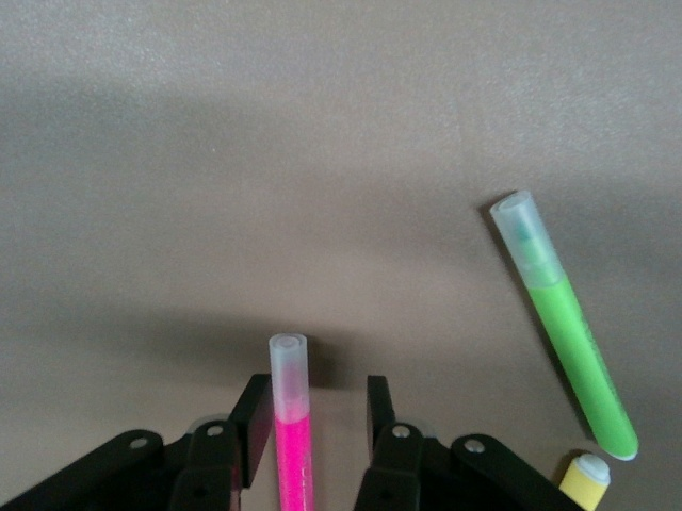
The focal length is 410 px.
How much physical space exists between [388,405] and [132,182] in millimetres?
124

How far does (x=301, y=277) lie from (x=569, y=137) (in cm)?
11.3

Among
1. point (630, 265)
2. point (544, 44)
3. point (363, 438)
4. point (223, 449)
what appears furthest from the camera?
point (363, 438)

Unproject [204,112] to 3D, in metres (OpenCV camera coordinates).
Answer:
(-0.050, -0.053, 0.147)

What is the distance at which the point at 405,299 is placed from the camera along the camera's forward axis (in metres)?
0.17

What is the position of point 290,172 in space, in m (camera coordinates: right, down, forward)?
(-0.020, -0.032, 0.154)

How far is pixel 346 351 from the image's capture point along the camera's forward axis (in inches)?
6.99

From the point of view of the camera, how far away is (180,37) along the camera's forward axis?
5.51 inches

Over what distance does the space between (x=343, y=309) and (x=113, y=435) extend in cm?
12.7

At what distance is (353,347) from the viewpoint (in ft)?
0.58

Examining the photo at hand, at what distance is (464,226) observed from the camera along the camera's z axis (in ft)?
0.52

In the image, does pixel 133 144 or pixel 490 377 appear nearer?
pixel 133 144

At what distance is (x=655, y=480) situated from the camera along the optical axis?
0.649ft

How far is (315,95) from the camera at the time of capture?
145mm

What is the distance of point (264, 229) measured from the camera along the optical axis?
0.16 m

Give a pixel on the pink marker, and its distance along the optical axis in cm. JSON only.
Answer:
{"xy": [292, 447], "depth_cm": 18.1}

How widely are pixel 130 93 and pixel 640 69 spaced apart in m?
0.18

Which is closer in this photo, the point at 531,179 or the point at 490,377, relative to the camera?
the point at 531,179
